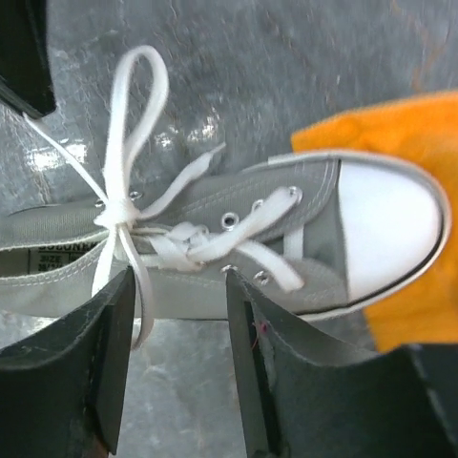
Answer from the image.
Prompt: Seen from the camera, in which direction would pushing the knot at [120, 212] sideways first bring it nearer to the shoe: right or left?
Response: right

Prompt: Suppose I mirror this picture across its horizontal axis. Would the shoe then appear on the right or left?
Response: right

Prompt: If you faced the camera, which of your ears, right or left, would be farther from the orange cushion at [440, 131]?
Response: right

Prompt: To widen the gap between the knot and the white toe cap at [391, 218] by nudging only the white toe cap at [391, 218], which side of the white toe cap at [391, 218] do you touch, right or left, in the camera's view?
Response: left

